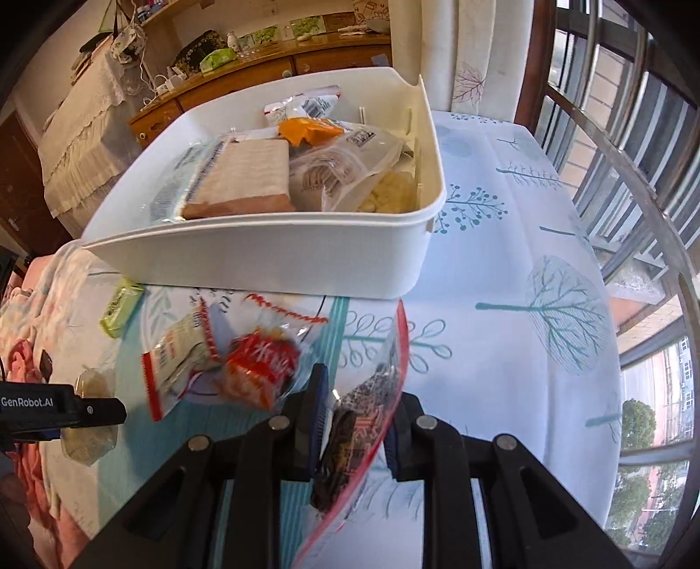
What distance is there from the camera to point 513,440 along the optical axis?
6.0 centimetres

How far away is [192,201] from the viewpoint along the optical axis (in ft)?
0.388

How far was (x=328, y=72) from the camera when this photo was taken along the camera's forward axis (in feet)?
0.698

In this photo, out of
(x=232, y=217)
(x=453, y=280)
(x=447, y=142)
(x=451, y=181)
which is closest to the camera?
(x=232, y=217)

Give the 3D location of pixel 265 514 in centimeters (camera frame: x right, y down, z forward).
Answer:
(-1.8, 4.5, 4.1)

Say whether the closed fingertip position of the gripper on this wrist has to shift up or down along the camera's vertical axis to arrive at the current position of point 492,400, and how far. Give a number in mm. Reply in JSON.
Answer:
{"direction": "down", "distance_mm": 24}

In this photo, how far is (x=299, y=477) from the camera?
6.2cm

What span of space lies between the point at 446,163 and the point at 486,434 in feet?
0.823

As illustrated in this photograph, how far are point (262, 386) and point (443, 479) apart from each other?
109 millimetres

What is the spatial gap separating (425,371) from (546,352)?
90 millimetres

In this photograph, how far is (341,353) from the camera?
0.549 ft

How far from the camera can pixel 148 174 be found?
0.223 metres

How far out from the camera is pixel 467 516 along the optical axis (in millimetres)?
40

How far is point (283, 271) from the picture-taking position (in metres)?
0.156

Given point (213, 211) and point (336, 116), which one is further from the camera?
point (336, 116)

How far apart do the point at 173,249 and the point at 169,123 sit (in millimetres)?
1080

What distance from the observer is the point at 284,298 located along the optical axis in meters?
0.190

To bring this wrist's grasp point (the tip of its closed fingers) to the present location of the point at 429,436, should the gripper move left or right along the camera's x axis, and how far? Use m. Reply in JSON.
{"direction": "right", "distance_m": 0.022}

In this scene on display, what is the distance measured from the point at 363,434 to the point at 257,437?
3.4cm

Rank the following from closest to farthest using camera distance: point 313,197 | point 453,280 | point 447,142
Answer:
1. point 313,197
2. point 453,280
3. point 447,142

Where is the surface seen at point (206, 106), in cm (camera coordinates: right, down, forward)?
(-19.3, -26.0, 24.7)

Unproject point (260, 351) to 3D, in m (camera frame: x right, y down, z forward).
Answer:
(-0.050, 0.028, 0.142)

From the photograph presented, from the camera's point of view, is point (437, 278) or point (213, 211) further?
point (437, 278)

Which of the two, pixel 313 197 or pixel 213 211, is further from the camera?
pixel 313 197

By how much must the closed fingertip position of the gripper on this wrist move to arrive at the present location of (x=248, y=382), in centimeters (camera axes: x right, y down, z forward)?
(-5.8, 0.8, 0.7)

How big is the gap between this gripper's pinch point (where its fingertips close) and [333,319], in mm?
57

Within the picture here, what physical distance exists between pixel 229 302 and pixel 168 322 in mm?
69
